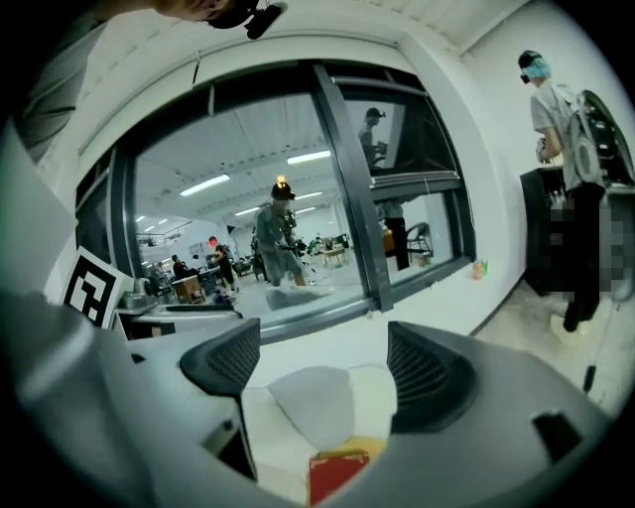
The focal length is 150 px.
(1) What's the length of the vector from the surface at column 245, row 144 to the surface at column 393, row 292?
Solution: 3.137 m
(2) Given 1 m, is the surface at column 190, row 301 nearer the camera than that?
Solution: Nope.
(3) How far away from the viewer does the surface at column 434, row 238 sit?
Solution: Around 1.234 m.
